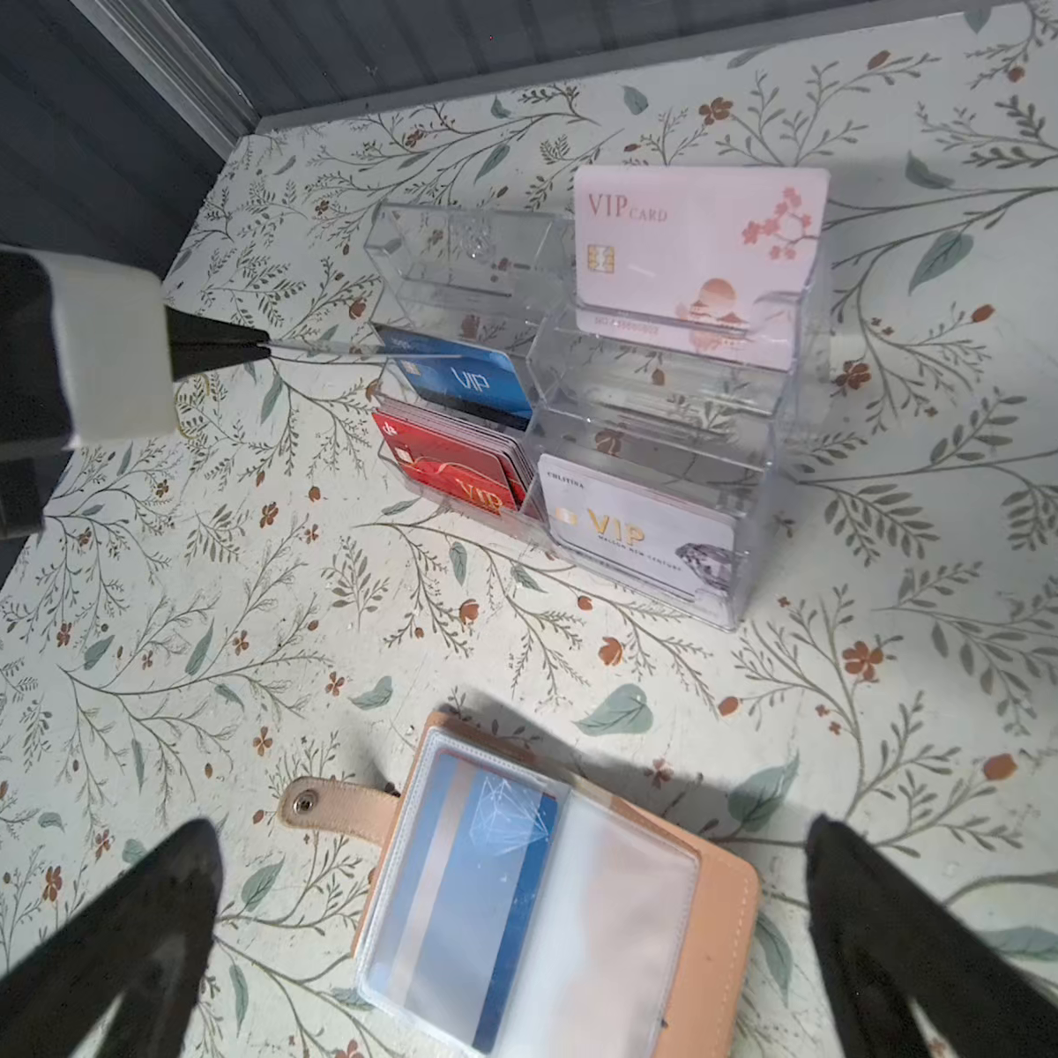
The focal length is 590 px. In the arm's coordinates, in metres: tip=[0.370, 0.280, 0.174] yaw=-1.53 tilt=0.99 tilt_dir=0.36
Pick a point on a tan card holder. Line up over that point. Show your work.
Tan card holder: pixel (716, 934)
Where the gripper would land: (680, 835)
Offset right in the picture ≈ 0.009 m
Offset up in the picture ≈ -0.026 m
Picture right, in the arm's axes = (cos(yaw), sin(yaw)) = (cos(-1.53), sin(-1.53)) = (0.041, -0.999)
Picture up, in the arm's axes = (-sin(yaw), cos(yaw)) = (0.999, 0.041)
Move = offset right * picture right + offset up * picture up = 0.009 * (0.041, -0.999) + (-0.026) * (0.999, 0.041) = (-0.026, -0.010) m
New position = tip + move = (0.370, 0.280) + (-0.026, -0.010) = (0.344, 0.270) m
Length of the move = sqrt((-0.026)^2 + (-0.010)^2) = 0.028 m
Already lined up (within 0.02 m)? 0.028 >= 0.02, so no
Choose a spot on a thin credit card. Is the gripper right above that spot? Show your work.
Thin credit card: pixel (359, 352)
Where the gripper would land: (680, 835)
Offset right in the picture ≈ -0.186 m
Offset up in the picture ≈ 0.280 m
Picture right, in the arm's axes = (cos(yaw), sin(yaw)) = (cos(-1.53), sin(-1.53)) = (0.041, -0.999)
Picture up, in the arm's axes = (-sin(yaw), cos(yaw)) = (0.999, 0.041)
Move = offset right * picture right + offset up * picture up = -0.186 * (0.041, -0.999) + 0.280 * (0.999, 0.041) = (0.272, 0.197) m
New position = tip + move = (0.370, 0.280) + (0.272, 0.197) = (0.642, 0.477) m
Length of the move = sqrt(0.272^2 + 0.197^2) = 0.336 m
Lined up (within 0.02 m)? 0.336 >= 0.02, so no
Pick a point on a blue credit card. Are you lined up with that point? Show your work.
Blue credit card: pixel (478, 881)
Where the gripper would land: (680, 835)
Offset right in the picture ≈ -0.082 m
Offset up in the picture ≈ -0.015 m
Picture right, in the arm's axes = (cos(yaw), sin(yaw)) = (cos(-1.53), sin(-1.53)) = (0.041, -0.999)
Picture up, in the arm's axes = (-sin(yaw), cos(yaw)) = (0.999, 0.041)
Move = offset right * picture right + offset up * picture up = -0.082 * (0.041, -0.999) + (-0.015) * (0.999, 0.041) = (-0.018, 0.081) m
New position = tip + move = (0.370, 0.280) + (-0.018, 0.081) = (0.352, 0.361) m
Length of the move = sqrt((-0.018)^2 + 0.081^2) = 0.083 m
Lined up (within 0.02 m)? 0.083 >= 0.02, so no
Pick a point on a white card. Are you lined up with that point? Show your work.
White card: pixel (636, 531)
Where the gripper would land: (680, 835)
Offset right in the picture ≈ -0.002 m
Offset up in the picture ≈ 0.104 m
Picture right, in the arm's axes = (cos(yaw), sin(yaw)) = (cos(-1.53), sin(-1.53)) = (0.041, -0.999)
Picture up, in the arm's axes = (-sin(yaw), cos(yaw)) = (0.999, 0.041)
Move = offset right * picture right + offset up * picture up = -0.002 * (0.041, -0.999) + 0.104 * (0.999, 0.041) = (0.104, 0.006) m
New position = tip + move = (0.370, 0.280) + (0.104, 0.006) = (0.474, 0.286) m
Length of the move = sqrt(0.104^2 + 0.006^2) = 0.104 m
Lined up (within 0.02 m)? 0.104 >= 0.02, so no
